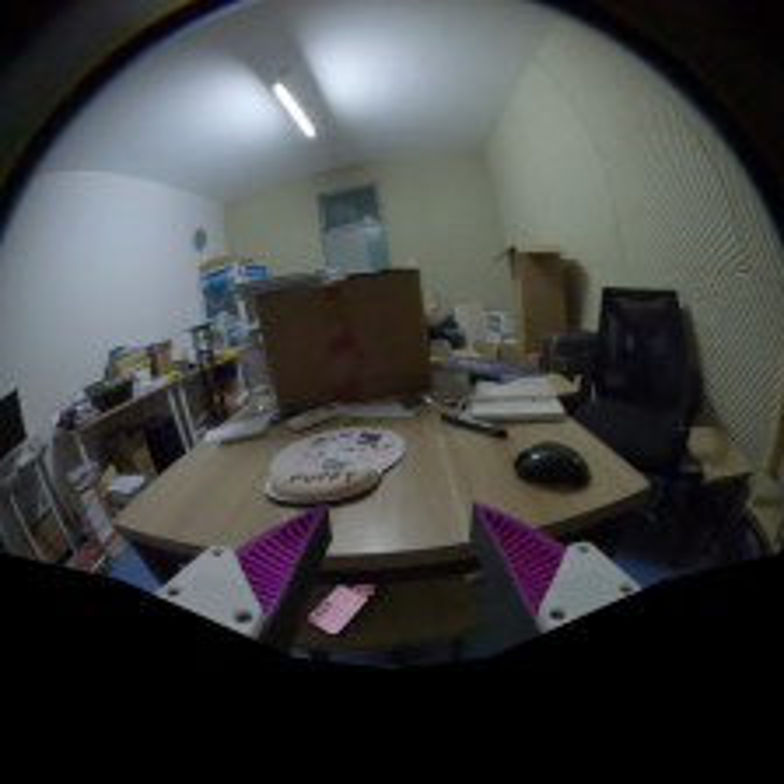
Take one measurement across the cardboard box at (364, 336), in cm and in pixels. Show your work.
Actual span ≈ 41.1 cm
Edges: (267, 352), (426, 327)
Span in pixels = √((426 − 267)² + (352 − 327)²) = 161 px
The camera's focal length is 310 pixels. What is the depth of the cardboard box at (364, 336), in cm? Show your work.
Depth = focal length × actual span ÷ span in pixels = 310 × 41.1 ÷ 161 = 79.1 cm
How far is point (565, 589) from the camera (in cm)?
6.6
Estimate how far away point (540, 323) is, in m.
2.125
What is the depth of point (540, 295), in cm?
205.5
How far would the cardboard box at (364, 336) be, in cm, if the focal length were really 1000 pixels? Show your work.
Depth = focal length × actual span ÷ span in pixels = 1000 × 41.1 ÷ 161 = 255.3 cm
